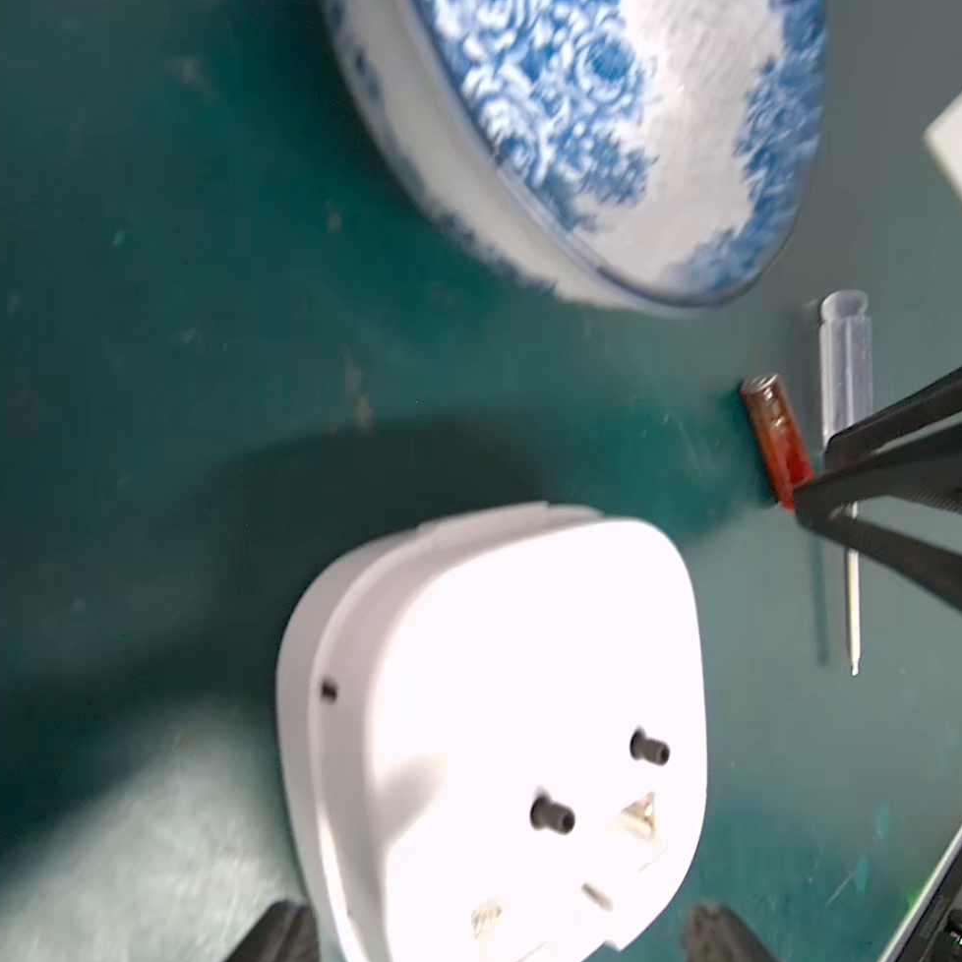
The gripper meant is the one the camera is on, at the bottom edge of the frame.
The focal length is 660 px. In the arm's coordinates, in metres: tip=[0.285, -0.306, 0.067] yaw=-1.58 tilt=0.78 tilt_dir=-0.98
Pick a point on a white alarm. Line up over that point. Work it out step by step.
White alarm: at (486, 752)
Going straight down, the gripper lands at: (423, 884)
Error right in the picture ≈ 0.014 m
Error up in the picture ≈ 0.019 m
Picture right, in the arm's axes = (cos(yaw), sin(yaw)) = (cos(-1.58), sin(-1.58)) = (-0.009, -1.000)
Picture up, in the arm's axes = (-sin(yaw), cos(yaw)) = (1.000, -0.009)
Move = error right * picture right + error up * picture up = 0.014 * (-0.009, -1.000) + 0.019 * (1.000, -0.009) = (0.019, -0.014) m
Target = tip + move = (0.285, -0.306) + (0.019, -0.014) = (0.304, -0.320) m
Distance to move = sqrt(0.019^2 + (-0.014)^2) = 0.024 m
Lined up already (within 0.02 m)? 0.024 >= 0.02, so no
